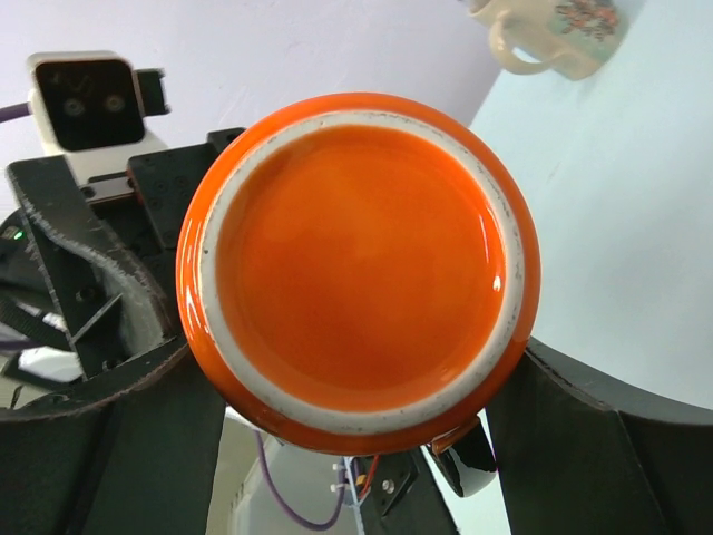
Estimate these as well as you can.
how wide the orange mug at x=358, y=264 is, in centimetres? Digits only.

8

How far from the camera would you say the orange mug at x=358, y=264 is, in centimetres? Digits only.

10

